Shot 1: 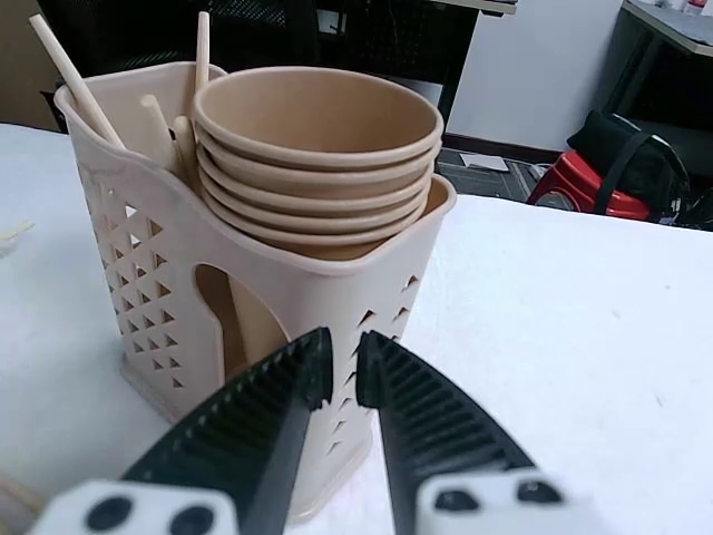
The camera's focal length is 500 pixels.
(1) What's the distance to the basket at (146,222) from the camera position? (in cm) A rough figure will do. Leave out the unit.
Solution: 18
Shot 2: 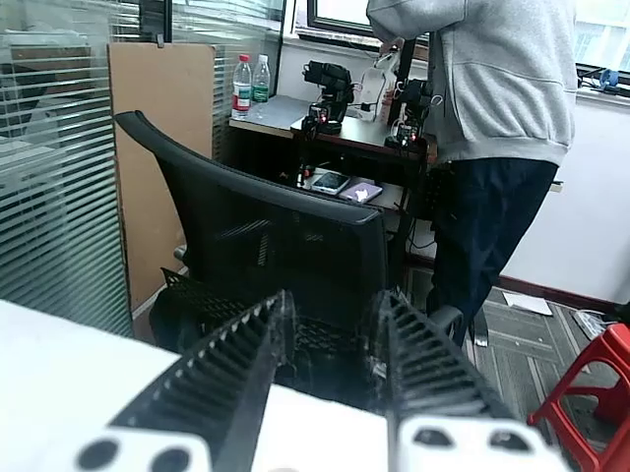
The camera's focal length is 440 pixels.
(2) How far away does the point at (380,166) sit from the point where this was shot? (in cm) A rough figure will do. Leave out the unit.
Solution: 128
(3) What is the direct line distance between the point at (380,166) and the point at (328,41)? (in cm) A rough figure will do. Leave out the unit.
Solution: 81
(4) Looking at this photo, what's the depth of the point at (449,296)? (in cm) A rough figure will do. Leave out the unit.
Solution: 118
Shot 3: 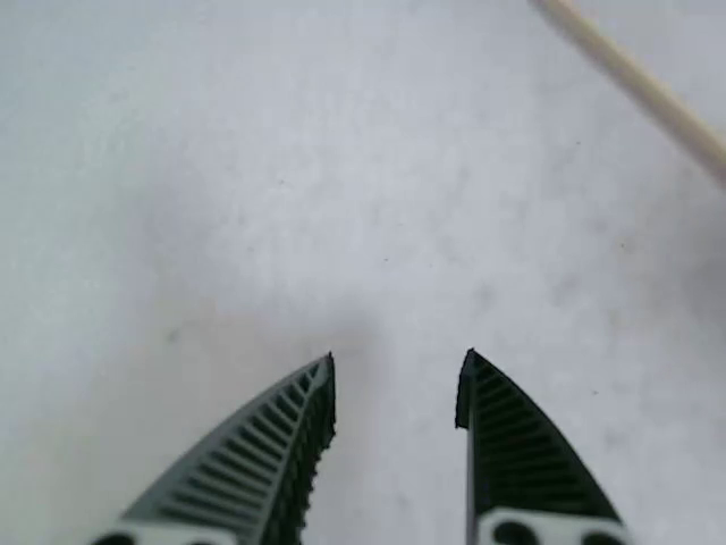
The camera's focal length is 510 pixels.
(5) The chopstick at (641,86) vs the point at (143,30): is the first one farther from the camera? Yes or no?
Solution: no
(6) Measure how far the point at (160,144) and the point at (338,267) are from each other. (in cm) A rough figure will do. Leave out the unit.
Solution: 10
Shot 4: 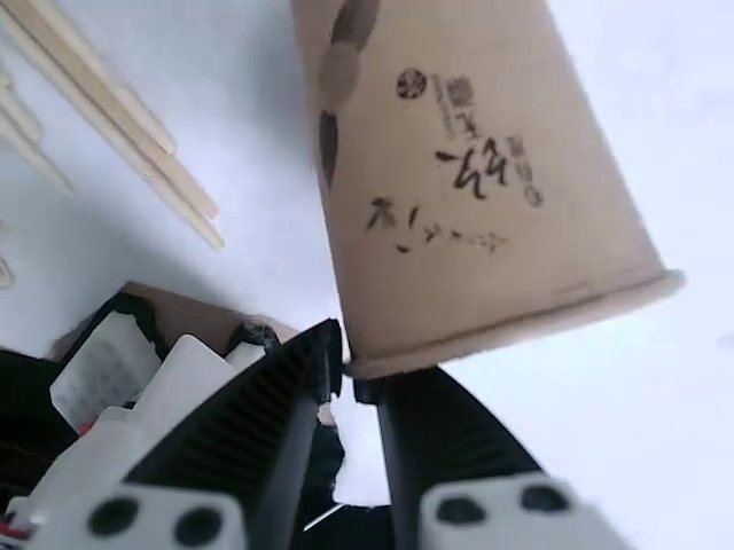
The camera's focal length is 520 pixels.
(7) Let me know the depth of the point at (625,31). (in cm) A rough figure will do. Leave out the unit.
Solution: 14
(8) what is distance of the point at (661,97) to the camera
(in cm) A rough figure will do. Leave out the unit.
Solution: 15
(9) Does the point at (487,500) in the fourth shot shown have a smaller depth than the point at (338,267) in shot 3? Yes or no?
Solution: yes
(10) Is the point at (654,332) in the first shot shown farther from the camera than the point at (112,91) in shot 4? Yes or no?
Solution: yes
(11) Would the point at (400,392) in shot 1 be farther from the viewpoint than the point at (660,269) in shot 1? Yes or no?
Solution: no
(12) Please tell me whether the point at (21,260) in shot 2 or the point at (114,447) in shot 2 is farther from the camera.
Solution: point at (21,260) in shot 2
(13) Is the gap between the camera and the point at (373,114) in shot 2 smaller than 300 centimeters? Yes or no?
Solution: yes
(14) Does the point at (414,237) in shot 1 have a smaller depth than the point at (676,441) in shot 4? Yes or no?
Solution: yes
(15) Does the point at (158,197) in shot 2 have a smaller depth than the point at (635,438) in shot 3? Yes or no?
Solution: no
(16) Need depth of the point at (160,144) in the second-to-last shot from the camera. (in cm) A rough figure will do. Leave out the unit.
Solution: 22
